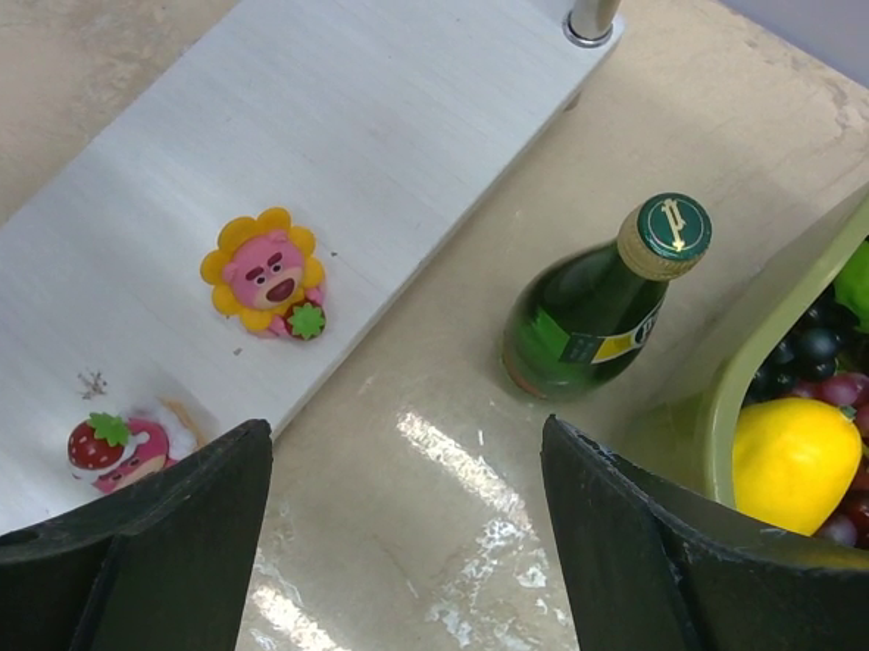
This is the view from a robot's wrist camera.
Q1. What's the camera's distance to the small pink toy located at (115, 451) (cm)? Roughly is fine. Don't use digits.
A1. twenty-three centimetres

Q2. how far ahead along the gripper direction is the green bottle
In cm, please. Roughly is fine. Don't use digits.
A2. nine centimetres

Q3. Give me the side offset to the small pink toy located at (115, 451), measured from the fingertips. In cm, please. Roughly is fine. Don't use digits.
A3. left by twelve centimetres

Q4. What lateral correction lines the TCP up with the green bottle (cm)? Roughly is fine. Don't use digits.
A4. right by eight centimetres

